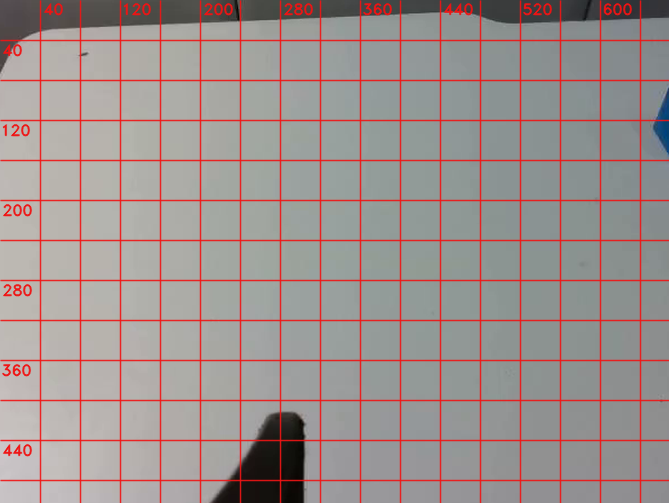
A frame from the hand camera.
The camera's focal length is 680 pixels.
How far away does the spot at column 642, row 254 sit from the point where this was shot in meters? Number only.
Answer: 0.521
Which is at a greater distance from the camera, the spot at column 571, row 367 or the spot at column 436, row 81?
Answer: spot at column 436, row 81
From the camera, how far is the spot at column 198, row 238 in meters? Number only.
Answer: 0.544
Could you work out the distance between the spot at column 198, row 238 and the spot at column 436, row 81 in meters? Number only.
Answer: 0.291
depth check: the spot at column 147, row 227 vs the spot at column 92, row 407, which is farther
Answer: spot at column 147, row 227
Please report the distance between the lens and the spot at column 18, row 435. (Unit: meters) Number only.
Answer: 0.435
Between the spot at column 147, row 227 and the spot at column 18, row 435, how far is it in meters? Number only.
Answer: 0.186
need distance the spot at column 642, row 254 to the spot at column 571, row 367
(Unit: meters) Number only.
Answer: 0.124
